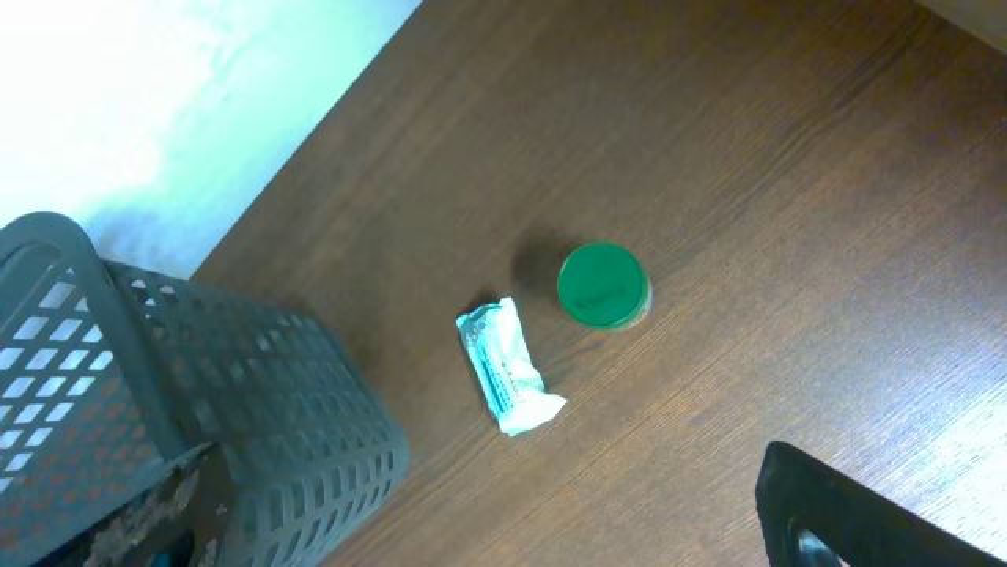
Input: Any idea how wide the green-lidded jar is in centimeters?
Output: Around 7.0 cm
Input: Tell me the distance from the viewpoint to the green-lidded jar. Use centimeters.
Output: Around 39.0 cm
